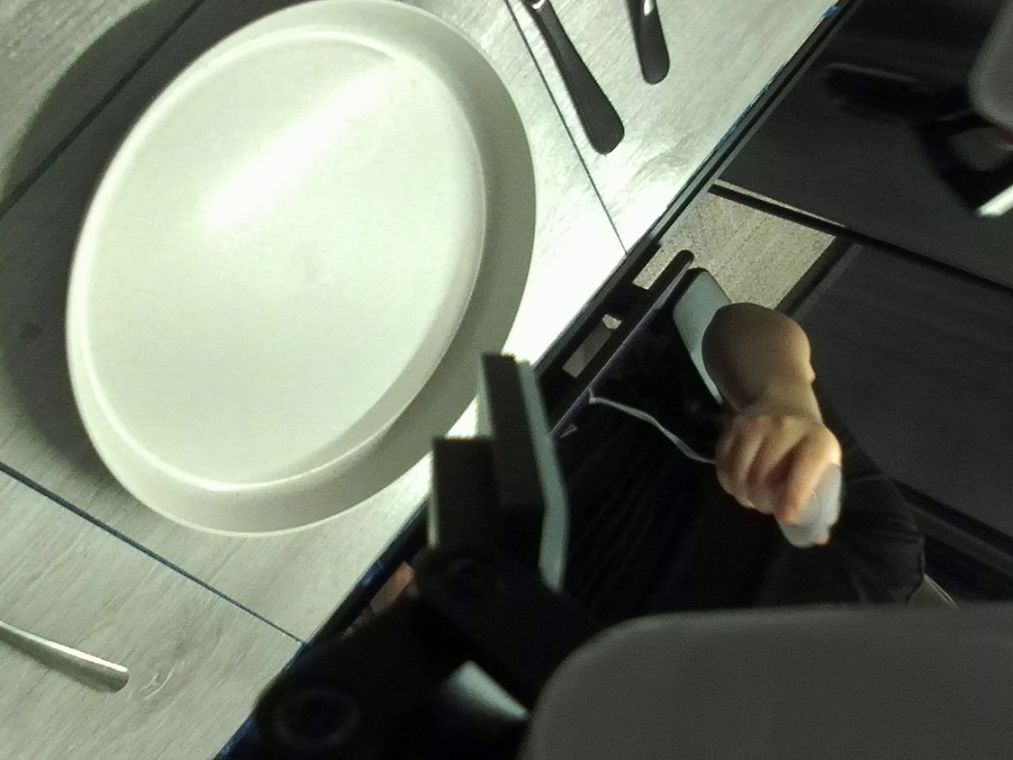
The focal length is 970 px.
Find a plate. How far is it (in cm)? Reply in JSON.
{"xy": [294, 266], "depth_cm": 45.1}
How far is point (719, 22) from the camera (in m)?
0.575
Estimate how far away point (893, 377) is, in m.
2.346
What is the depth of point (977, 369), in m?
2.242
